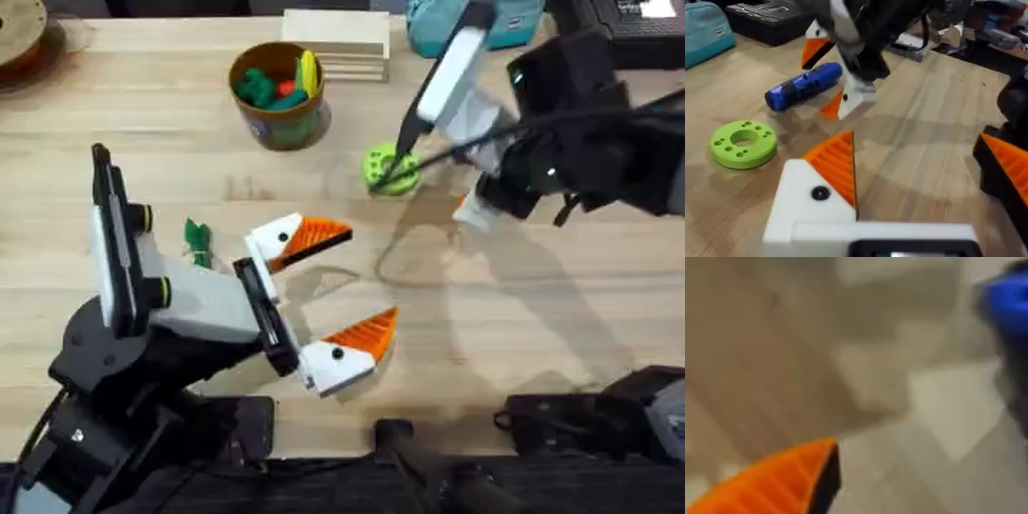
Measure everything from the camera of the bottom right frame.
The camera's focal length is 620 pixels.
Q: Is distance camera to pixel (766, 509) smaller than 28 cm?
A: Yes.
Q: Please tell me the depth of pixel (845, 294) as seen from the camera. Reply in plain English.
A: Pixel (845, 294) has a depth from the camera of 22.7 cm.
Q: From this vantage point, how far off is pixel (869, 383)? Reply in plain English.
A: The scene depth at pixel (869, 383) is 23.8 cm.
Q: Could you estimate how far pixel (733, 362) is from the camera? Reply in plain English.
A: Relative to the camera, pixel (733, 362) sits at a depth of 22.1 cm.
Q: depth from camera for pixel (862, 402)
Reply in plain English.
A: Pixel (862, 402) lies at roughly 23.9 cm from the camera.
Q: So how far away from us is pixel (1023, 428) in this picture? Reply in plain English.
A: The depth of pixel (1023, 428) is 26.4 cm.
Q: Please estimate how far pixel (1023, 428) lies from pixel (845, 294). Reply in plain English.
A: A straight line from pixel (1023, 428) to pixel (845, 294) would be 10.0 cm long.
